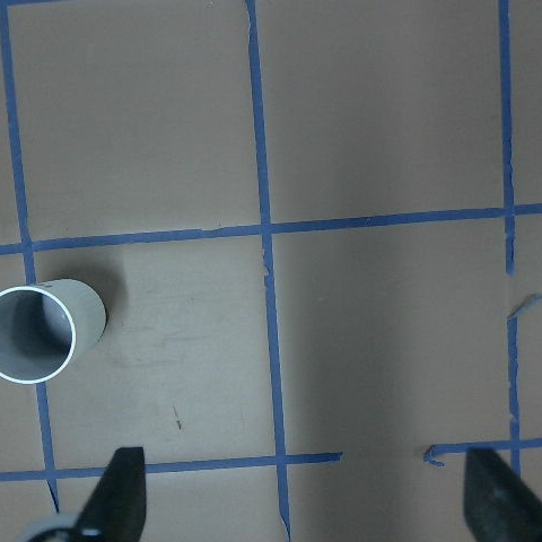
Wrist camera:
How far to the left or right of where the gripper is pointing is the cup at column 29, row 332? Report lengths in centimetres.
23.9 cm left
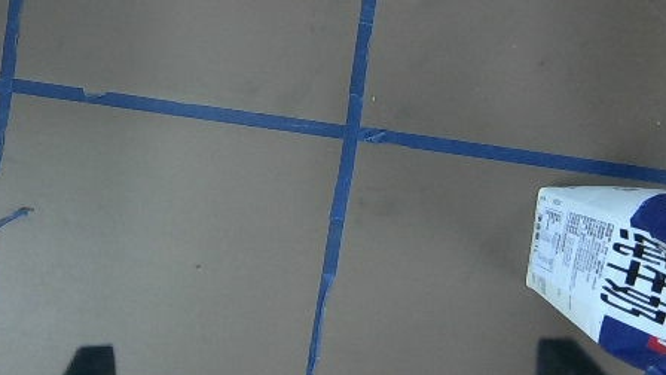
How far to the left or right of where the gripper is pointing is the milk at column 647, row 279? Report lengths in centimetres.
18.5 cm right
